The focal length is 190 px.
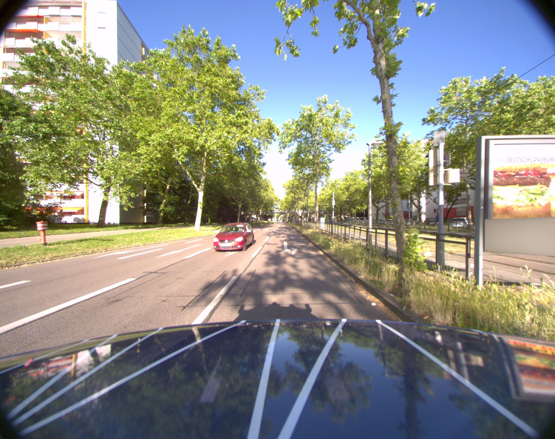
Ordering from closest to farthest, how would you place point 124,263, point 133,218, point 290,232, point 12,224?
point 124,263 < point 12,224 < point 290,232 < point 133,218

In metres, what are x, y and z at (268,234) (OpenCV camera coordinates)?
(-1.14, 1.45, 22.47)

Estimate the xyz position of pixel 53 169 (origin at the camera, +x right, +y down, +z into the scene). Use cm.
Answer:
(-1700, -395, 1471)

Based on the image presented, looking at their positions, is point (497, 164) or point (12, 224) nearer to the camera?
point (497, 164)

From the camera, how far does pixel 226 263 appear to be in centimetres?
775

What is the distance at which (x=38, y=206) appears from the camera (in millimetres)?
17221

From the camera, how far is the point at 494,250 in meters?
3.17

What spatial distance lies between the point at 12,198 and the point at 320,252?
866 inches

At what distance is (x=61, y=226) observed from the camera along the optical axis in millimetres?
17800

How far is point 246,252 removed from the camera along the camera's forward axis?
33.7 feet

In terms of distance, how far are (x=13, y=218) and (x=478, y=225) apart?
82.6ft

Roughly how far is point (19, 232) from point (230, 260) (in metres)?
17.2

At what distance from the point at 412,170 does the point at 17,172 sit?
79.2ft

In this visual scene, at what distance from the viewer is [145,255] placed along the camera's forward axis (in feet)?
33.5

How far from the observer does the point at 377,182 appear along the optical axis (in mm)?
30004

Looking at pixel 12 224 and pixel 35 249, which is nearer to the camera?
pixel 35 249

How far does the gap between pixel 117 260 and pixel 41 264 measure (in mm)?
2499

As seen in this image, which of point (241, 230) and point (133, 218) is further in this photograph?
point (133, 218)

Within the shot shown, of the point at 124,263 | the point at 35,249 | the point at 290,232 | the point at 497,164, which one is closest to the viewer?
the point at 497,164

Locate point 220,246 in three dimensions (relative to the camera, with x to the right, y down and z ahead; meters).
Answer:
(-2.82, 1.20, 9.49)

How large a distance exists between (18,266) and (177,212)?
31128mm

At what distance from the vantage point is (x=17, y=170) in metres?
14.2

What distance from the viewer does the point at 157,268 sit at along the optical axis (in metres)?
7.34
